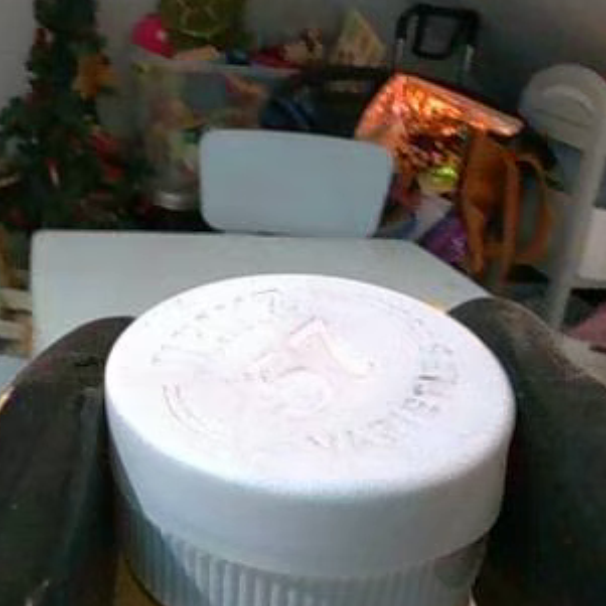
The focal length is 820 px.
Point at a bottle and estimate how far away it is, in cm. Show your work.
Position in the image: (313, 427)
Endpoints: (123, 538), (482, 538)
Span in pixels = 482 - 123 = 359 px
True span ~ 3.0 cm
Depth = focal length * true span / span in pixels = 820 * 3.0 / 359 = 6.9 cm
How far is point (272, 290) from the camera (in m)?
0.091
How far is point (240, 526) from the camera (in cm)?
6.3
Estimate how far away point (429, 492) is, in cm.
6.2
